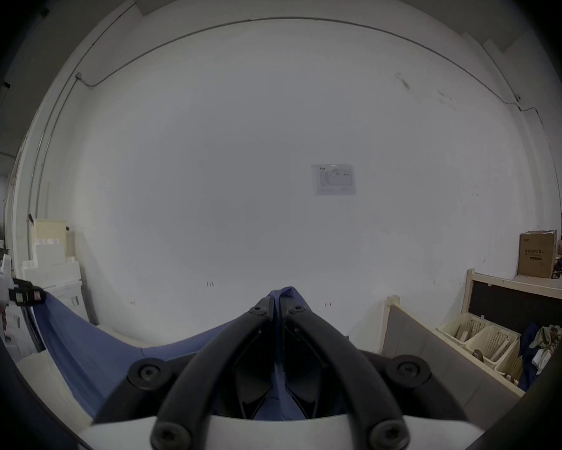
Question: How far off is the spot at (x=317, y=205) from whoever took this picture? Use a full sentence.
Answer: The spot at (x=317, y=205) has a depth from the camera of 0.878 meters.

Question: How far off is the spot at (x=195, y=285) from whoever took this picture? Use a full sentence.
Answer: The spot at (x=195, y=285) has a depth from the camera of 0.874 meters.

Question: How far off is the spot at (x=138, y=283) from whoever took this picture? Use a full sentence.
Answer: The spot at (x=138, y=283) has a depth from the camera of 0.884 meters.

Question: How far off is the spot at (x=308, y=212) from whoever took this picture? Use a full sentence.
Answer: The spot at (x=308, y=212) has a depth from the camera of 0.878 meters.

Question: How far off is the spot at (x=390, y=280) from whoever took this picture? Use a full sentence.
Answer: The spot at (x=390, y=280) has a depth from the camera of 0.849 meters.

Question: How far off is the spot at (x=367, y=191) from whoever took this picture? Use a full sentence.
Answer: The spot at (x=367, y=191) has a depth from the camera of 0.873 meters.

